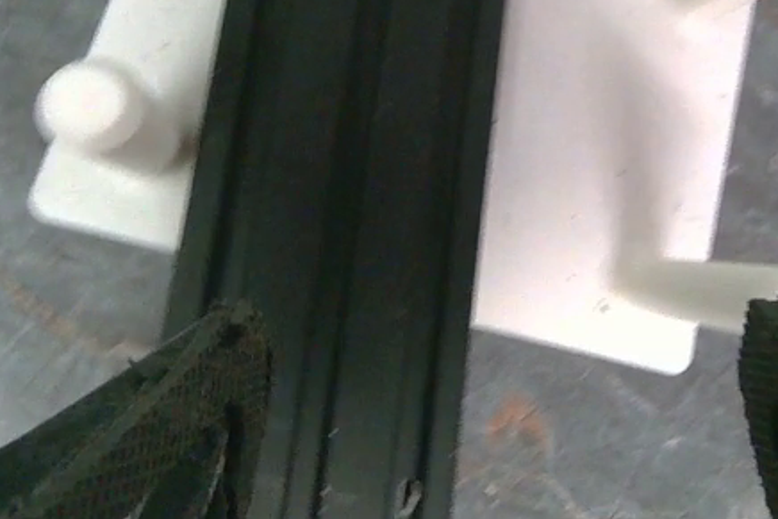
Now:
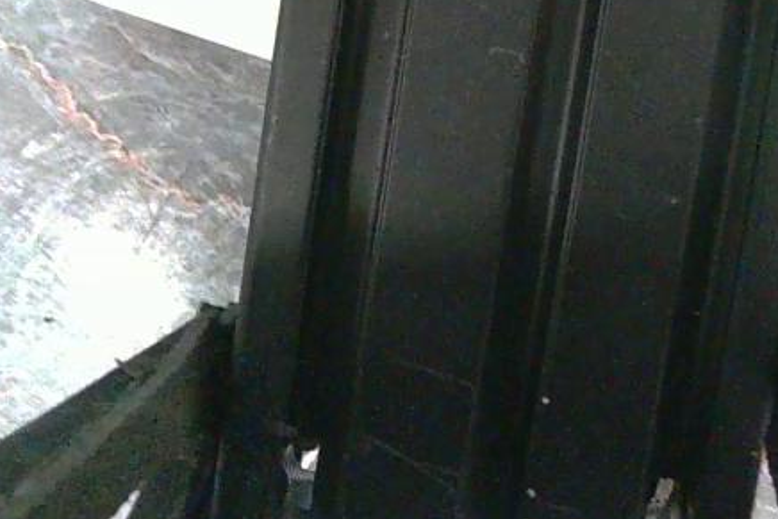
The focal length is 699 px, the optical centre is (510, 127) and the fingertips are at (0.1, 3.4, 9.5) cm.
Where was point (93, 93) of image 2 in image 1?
[30, 279]
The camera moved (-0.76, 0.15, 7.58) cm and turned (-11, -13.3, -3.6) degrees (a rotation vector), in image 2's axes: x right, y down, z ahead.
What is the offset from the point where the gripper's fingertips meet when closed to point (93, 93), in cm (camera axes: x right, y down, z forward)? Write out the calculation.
In image 1: (30, 279)
Lens distortion: small
Without the rotation = (30, 279) rotated by (11, 13.3, 3.6) degrees = (242, 111)
Shift in x = 242 - 93 = 149 px
Pixels from centre = 242 - 510 = -268 px
Depth = (focal length × move right - pixels from centre × move ahead) / shift = (699 × (-0.76) - (-268) × 7.58) / 149 = (-531.24 - (-2031.44)) / 149 = 1500.2 / 149 = 10.1 cm
Right of the camera = (x - centre x) × depth / focal length = (93 - 510) × 10.1 / 699 = -6.0 cm
Down from the camera = (y - centre y) × depth / focal length = (93 - 127) × 10.1 / 699 = -0.5 cm
Offset = (right, down, depth) - fingertips = (-6.0, -0.5, 10.1) - (0.1, 3.4, 9.5) = (-6.1, -3.9, 0.6) cm
Would closing now pinch that exact spot? no
